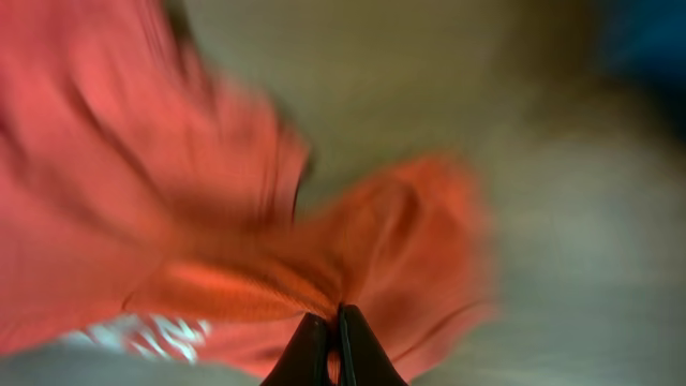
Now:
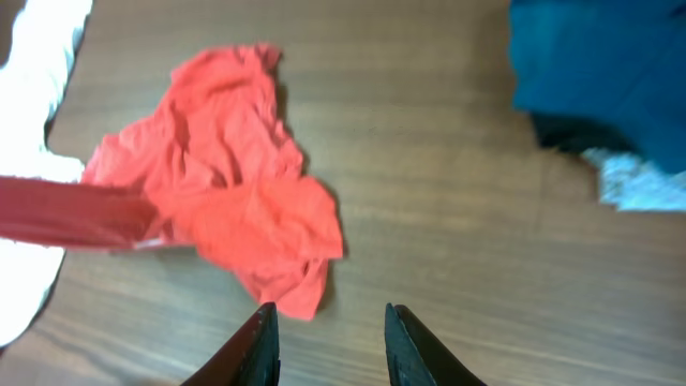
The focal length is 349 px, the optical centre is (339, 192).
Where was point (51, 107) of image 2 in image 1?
out of view
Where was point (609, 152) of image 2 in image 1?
out of view
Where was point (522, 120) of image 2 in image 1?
[580, 83]
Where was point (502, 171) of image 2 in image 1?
[548, 172]
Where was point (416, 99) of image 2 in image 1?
[400, 45]
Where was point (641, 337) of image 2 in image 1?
out of view
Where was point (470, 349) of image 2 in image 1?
out of view
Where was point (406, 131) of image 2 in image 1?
[386, 106]
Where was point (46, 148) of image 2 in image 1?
out of view
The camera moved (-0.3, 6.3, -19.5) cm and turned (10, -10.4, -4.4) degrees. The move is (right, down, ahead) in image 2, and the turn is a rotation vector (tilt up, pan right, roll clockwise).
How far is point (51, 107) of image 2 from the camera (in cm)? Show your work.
Same point in image 1: out of view, so can't triangulate
Depth by eye ≈ 60.7 cm
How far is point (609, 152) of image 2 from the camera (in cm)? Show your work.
Same point in image 1: out of view, so can't triangulate
Depth by eye ≈ 33.1 cm
